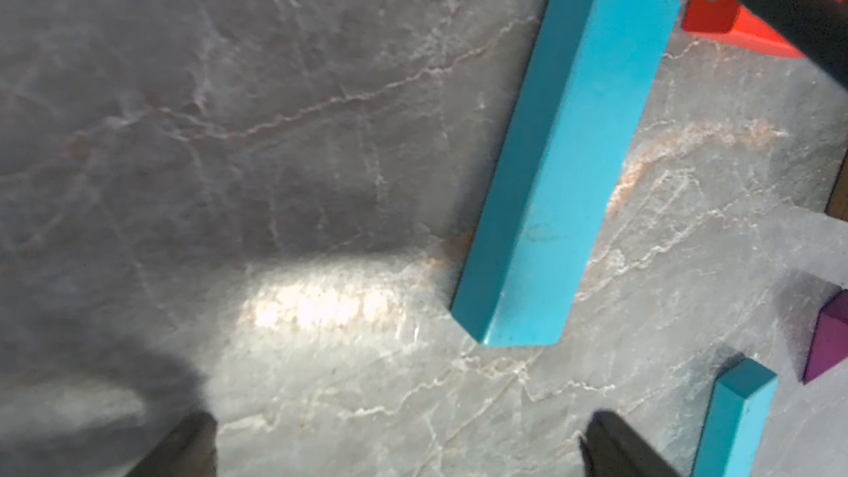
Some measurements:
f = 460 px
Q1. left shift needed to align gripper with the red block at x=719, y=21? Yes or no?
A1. No

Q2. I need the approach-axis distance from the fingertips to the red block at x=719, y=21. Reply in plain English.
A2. The along-axis distance from the fingertips to the red block at x=719, y=21 works out to 2.6 inches.

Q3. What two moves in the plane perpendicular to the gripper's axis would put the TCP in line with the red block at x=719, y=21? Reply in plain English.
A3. The sideways and vertical offset from the gripper's axis to the red block at x=719, y=21 is 3.5 inches right and 2.7 inches up.

